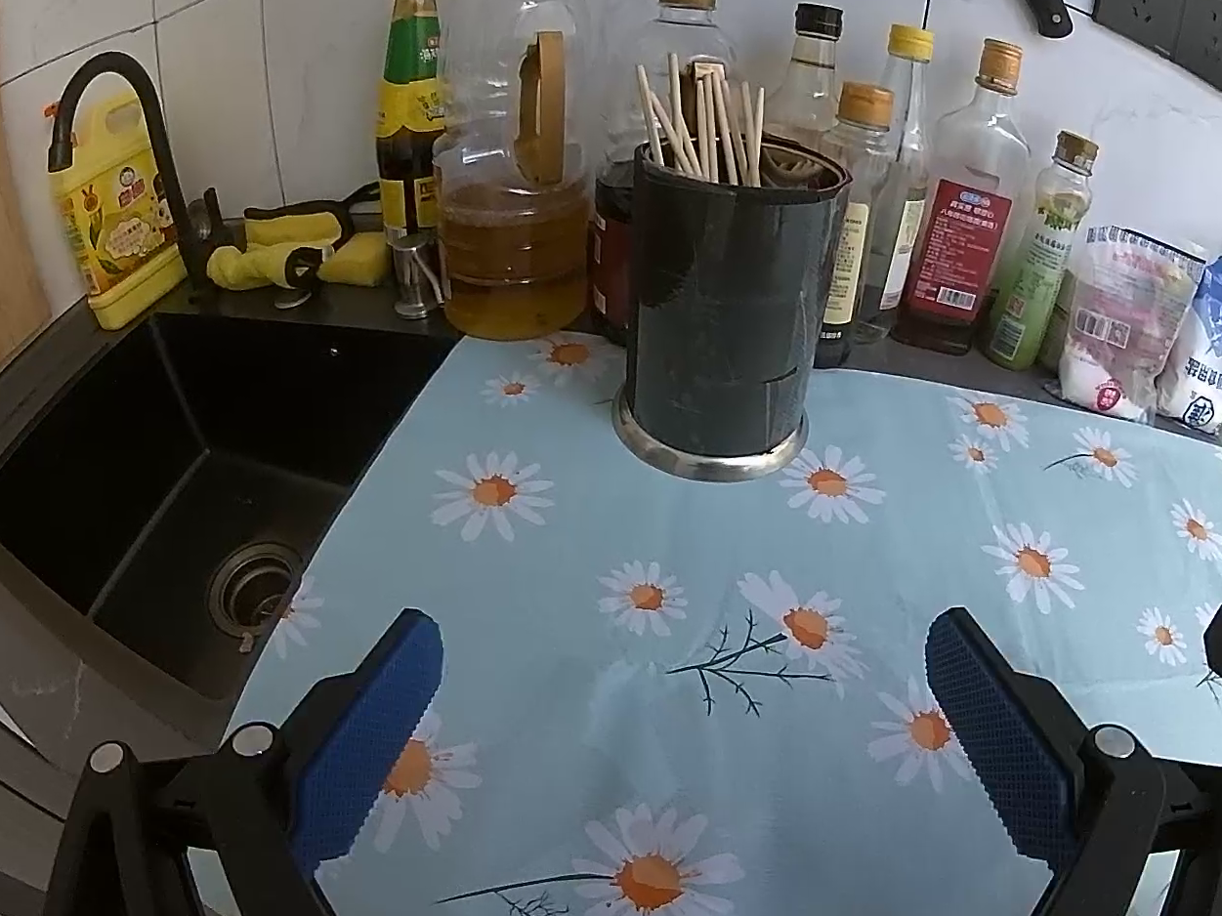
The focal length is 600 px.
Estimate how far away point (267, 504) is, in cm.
51.4
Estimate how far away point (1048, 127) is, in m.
0.374
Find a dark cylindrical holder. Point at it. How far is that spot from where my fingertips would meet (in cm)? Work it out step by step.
Where the fingertips would meet: pixel (680, 601), depth ~ 13.1 cm
Dark cylindrical holder: pixel (729, 270), depth ~ 25.7 cm
Ahead = object depth - fingertip depth = 25.7 - 13.1 = 12.6 cm
Right of the fingertips ~ 2.1 cm
Down from the fingertips ~ -11.2 cm
Straight-line distance = sqrt(ahead**2 + right**2 + down**2) = sqrt(12.6**2 + 2.1**2 + (-11.2)**2) = 17.0 cm
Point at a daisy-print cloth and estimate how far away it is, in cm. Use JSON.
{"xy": [685, 820], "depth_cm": 19.5}
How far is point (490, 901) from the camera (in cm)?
16.1
